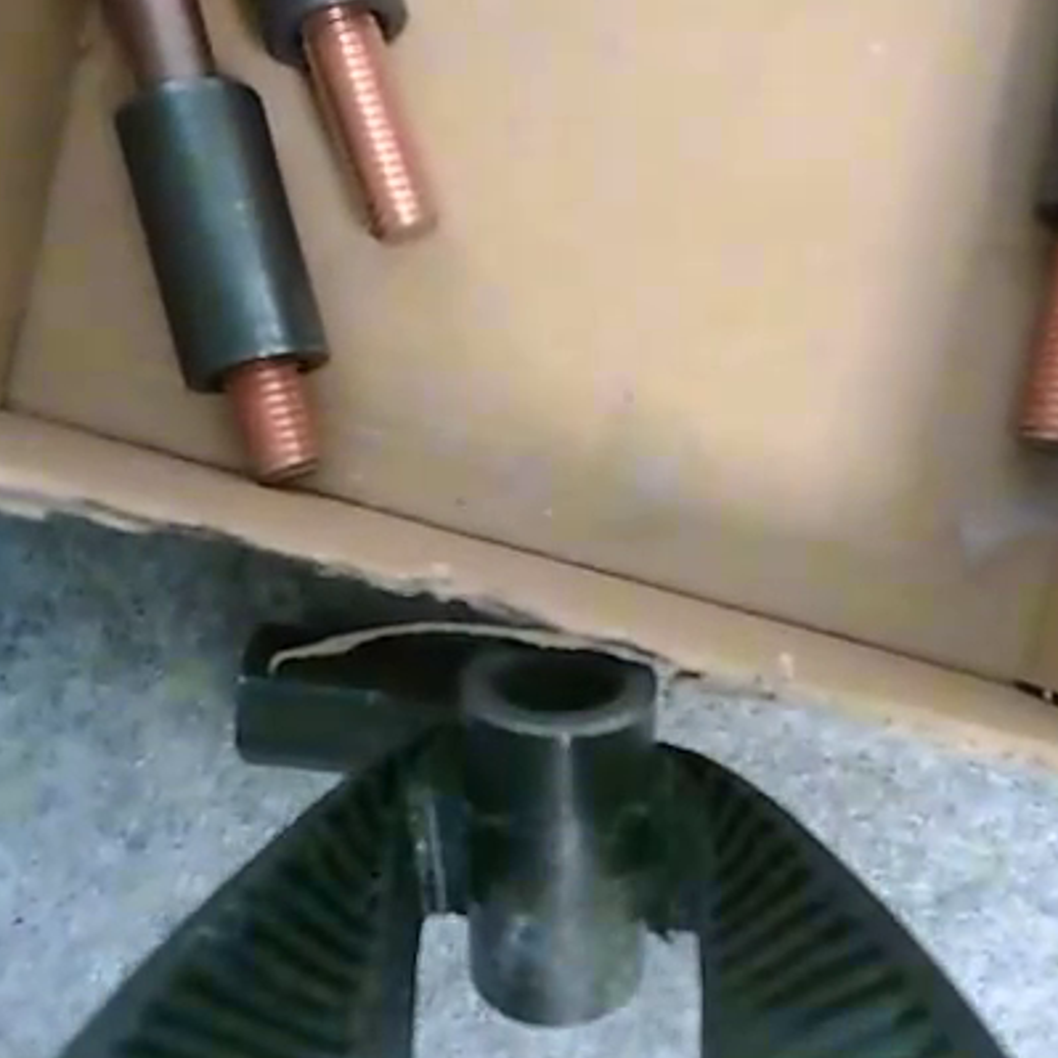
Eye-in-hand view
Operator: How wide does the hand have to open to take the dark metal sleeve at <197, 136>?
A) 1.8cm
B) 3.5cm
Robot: A) 1.8cm
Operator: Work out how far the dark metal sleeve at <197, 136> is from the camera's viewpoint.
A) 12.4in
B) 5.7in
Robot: B) 5.7in
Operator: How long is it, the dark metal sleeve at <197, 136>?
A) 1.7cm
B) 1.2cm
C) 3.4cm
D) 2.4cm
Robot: C) 3.4cm
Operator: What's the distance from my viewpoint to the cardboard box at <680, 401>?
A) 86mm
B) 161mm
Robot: B) 161mm
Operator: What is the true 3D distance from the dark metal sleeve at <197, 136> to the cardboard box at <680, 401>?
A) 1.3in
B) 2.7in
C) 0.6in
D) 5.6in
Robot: B) 2.7in
